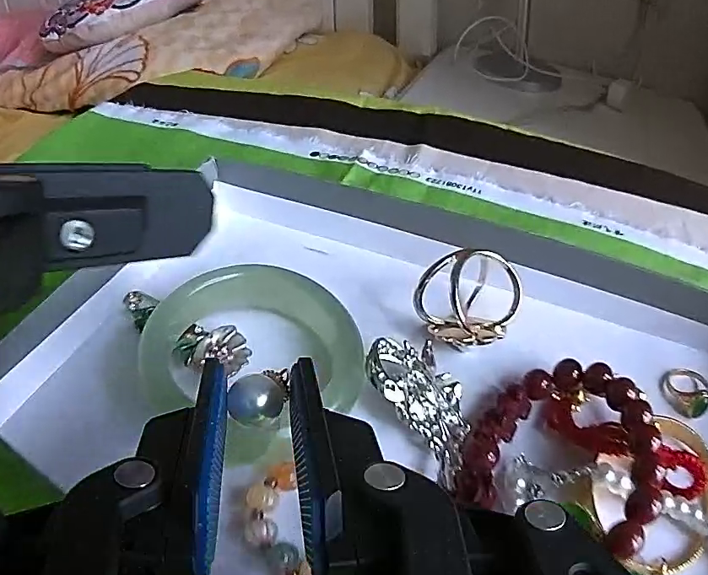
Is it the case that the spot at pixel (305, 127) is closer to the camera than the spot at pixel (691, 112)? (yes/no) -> yes
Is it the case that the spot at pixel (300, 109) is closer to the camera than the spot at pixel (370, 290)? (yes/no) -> no
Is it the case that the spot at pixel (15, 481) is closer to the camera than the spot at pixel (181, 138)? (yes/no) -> yes
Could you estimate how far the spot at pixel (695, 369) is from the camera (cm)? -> 19.3 cm
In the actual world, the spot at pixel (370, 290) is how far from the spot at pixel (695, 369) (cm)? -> 15.4 cm
